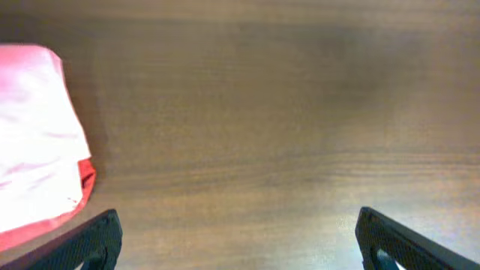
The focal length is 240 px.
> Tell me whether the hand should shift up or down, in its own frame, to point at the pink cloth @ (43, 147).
Down.
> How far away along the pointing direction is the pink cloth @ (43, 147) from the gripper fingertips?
181 mm.
